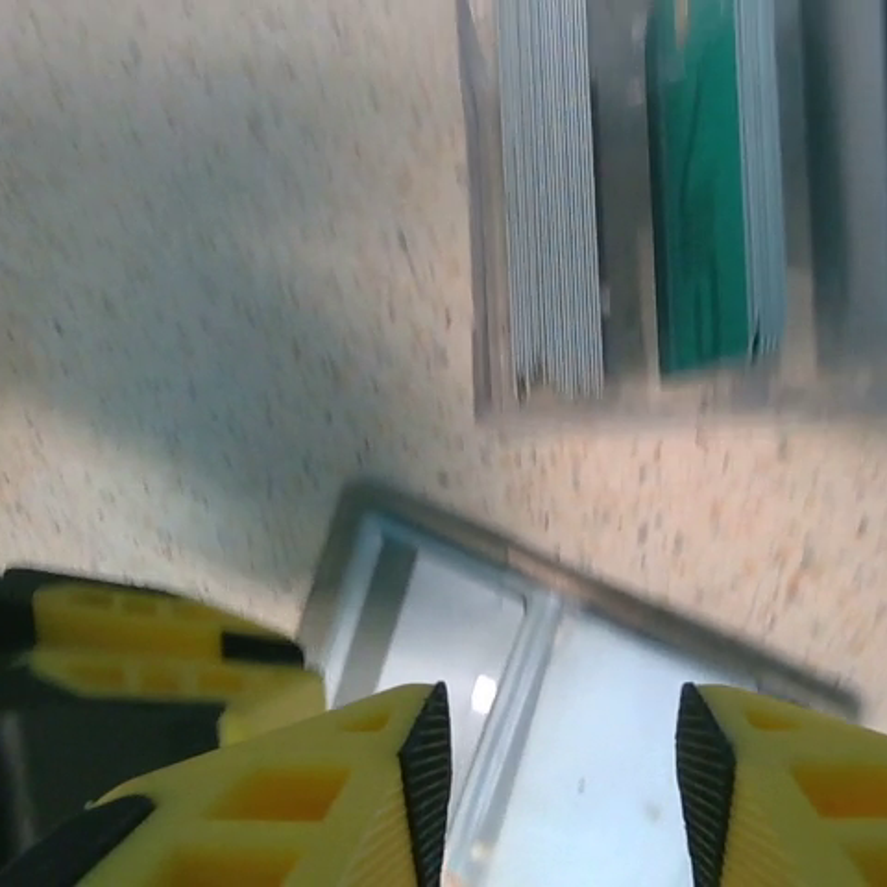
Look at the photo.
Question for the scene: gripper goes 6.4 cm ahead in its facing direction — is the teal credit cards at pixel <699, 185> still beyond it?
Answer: yes
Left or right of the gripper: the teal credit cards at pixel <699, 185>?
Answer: right
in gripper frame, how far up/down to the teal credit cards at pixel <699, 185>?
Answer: 5.6 cm up
